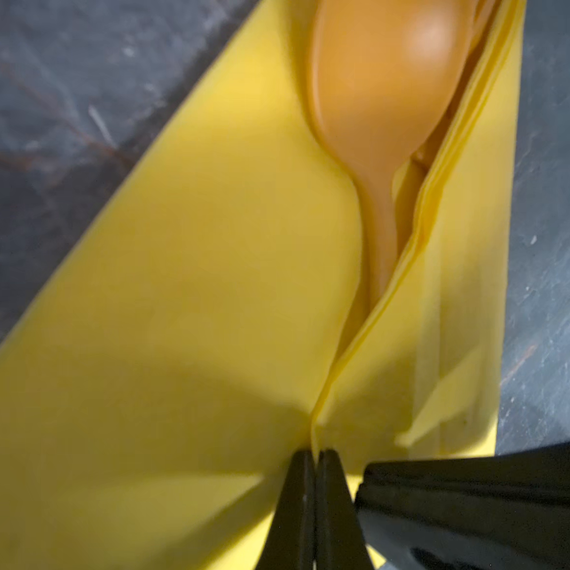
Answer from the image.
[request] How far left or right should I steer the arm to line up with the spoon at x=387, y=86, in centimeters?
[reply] right 1.7 cm
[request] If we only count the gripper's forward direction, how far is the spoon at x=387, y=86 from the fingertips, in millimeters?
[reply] about 19 mm
